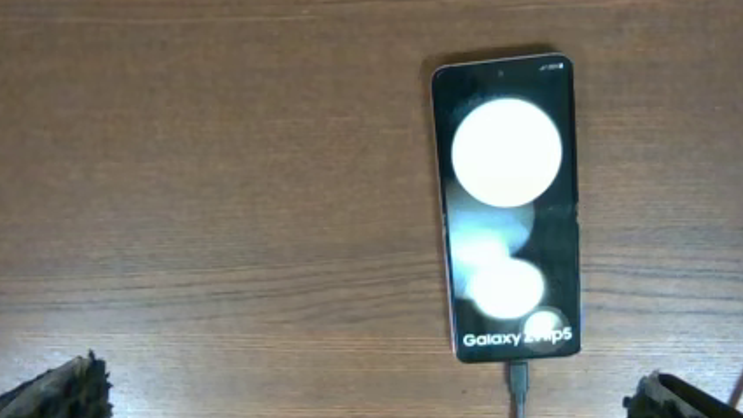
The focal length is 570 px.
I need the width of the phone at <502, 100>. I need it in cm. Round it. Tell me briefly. The phone at <502, 100> is roughly 7 centimetres across.
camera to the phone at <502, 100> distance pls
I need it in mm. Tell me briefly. Looking through the camera, the phone at <502, 100> is about 289 millimetres away.
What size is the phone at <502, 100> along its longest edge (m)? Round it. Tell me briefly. Lengthwise, the phone at <502, 100> comes in at around 0.16 metres.
